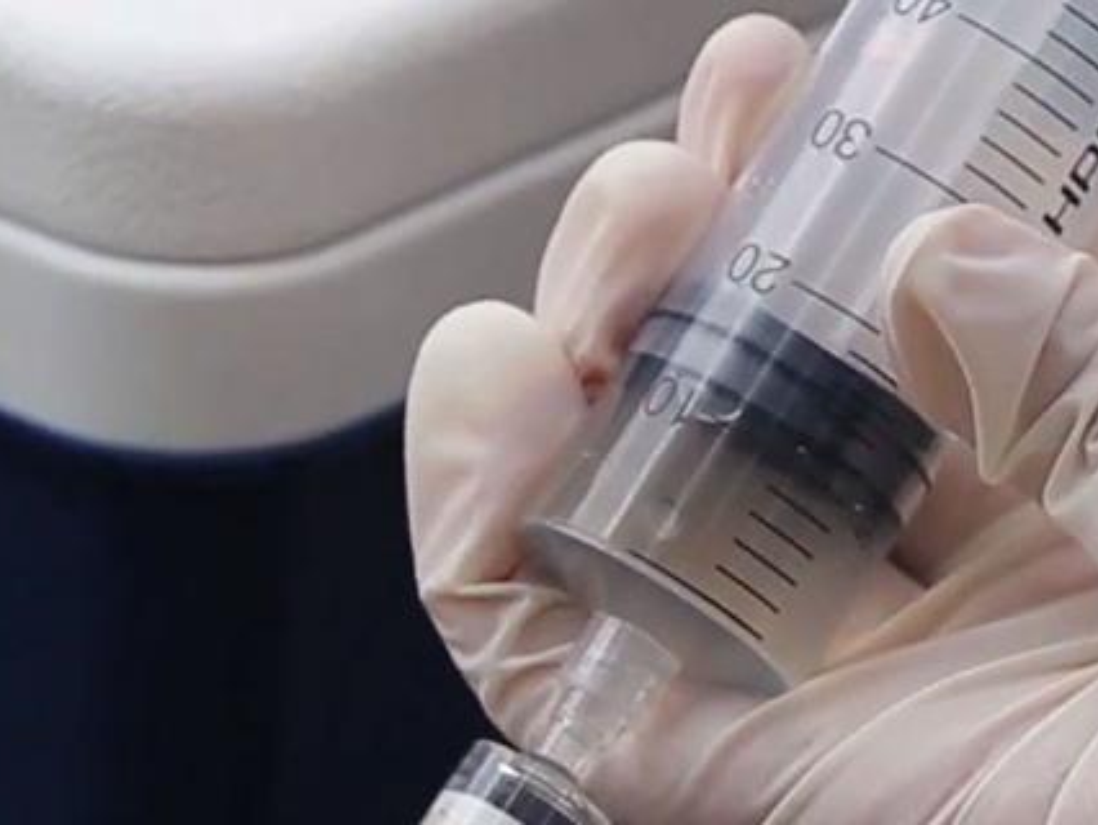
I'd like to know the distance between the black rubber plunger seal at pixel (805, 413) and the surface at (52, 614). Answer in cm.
Close to 10.3 centimeters.
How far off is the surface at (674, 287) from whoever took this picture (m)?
Approximately 0.525 meters.
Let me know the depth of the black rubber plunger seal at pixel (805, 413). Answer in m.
Roughly 0.518 meters from the viewpoint.
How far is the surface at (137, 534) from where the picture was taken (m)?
0.571 meters or so.
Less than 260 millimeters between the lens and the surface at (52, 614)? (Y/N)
N
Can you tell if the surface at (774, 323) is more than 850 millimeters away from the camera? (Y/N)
N
